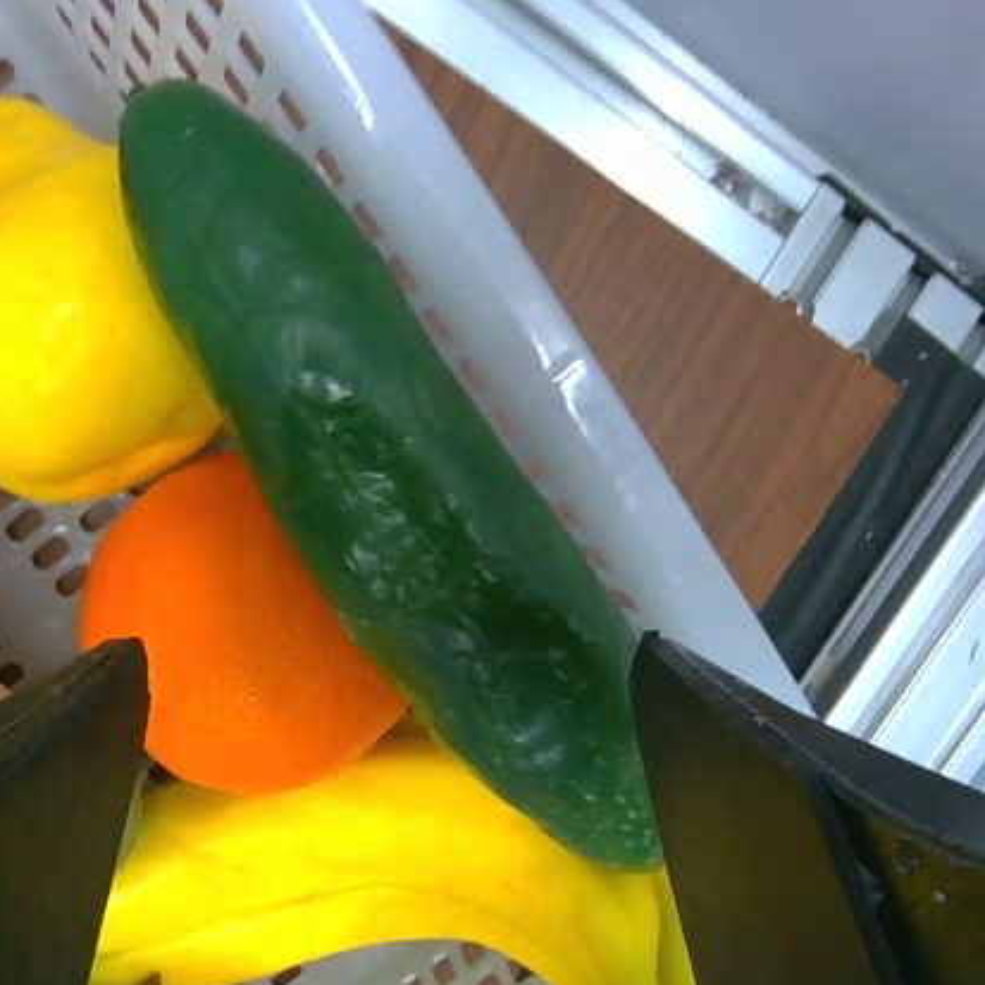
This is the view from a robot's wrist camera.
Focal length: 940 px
which way does the banana need to move to get to the lemon? left or right?
Answer: left
With the lemon as the goal, is the required motion of the dark green cucumber to the left or to the right in the image?
Answer: left
which way does the banana move in the image to get to the lemon, up or down?
Answer: up
Up or down in the image: which way must the banana move to reach the dark green cucumber?
Answer: up
